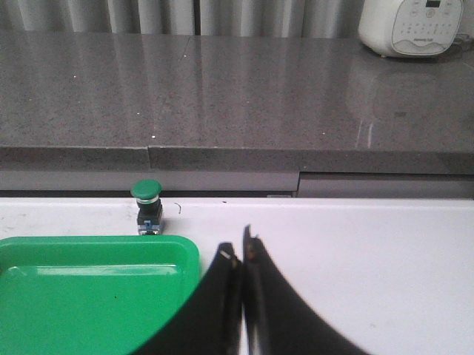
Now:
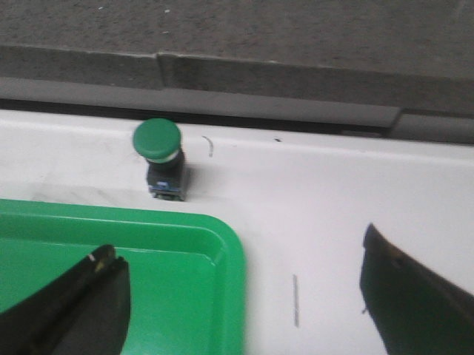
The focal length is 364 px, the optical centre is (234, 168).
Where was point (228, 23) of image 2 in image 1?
[189, 131]
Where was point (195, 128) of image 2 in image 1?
[170, 198]
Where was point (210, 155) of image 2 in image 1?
[179, 213]
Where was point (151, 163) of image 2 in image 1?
[141, 206]
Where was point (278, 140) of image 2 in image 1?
[225, 202]
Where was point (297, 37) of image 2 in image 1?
[229, 136]
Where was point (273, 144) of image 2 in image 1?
[221, 204]
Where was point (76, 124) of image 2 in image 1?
[90, 200]
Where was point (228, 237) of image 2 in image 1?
[190, 245]
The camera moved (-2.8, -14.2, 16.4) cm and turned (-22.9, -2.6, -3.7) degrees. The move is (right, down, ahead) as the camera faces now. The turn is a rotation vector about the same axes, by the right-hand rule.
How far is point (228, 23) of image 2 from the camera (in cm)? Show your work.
Same point in image 1: (189, 131)
Lens distortion: small
With the camera's turn undone = (189, 131) rotated by (22.9, 2.6, 3.7) degrees = (209, -33)
Disparity in y = -33 - 23 = -56 px
Pixels from centre = -33 - 168 = -201 px
Depth = (focal length * move down - pixels from centre * move ahead) / disparity = (364 * (-14.2) - (-201) * 16.4) / (-56) = (-5168.8 - (-3296.4)) / (-56) = -1872.4 / (-56) = 33.4 cm
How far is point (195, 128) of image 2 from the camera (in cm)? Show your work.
Same point in image 1: (170, 198)
Lens distortion: small
With the camera's turn undone = (170, 198) rotated by (22.9, 2.6, 3.7) degrees = (187, 45)
Disparity in y = 45 - 128 = -83 px
Pixels from centre = 45 - 168 = -123 px
Depth = (focal length * move down - pixels from centre * move ahead) / disparity = (364 * (-14.2) - (-123) * 16.4) / (-83) = (-5168.8 - (-2017.2)) / (-83) = -3151.6 / (-83) = 38.0 cm
